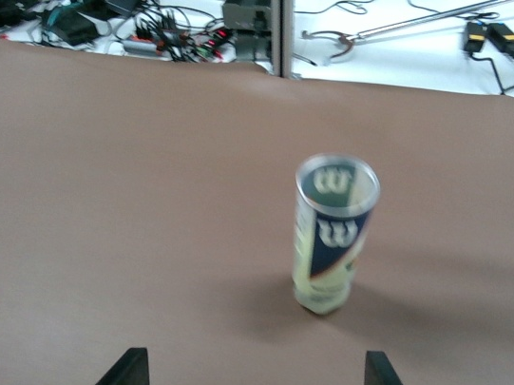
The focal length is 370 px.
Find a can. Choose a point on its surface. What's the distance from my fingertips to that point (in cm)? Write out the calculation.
Where the fingertips would meet: at (257, 371), depth ≈ 16.4 cm
Can: at (339, 189), depth ≈ 38.8 cm
Ahead = object depth - fingertip depth = 38.8 - 16.4 = 22.4 cm
Right of the fingertips ≈ 7.3 cm
Down from the fingertips ≈ -10.7 cm
Total distance = √(ahead² + right² + down²) = √(22.4² + 7.3² + (-10.7)²) = 25.9 cm
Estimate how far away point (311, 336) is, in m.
0.472
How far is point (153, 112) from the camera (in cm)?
76.0
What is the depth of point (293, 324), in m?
0.482
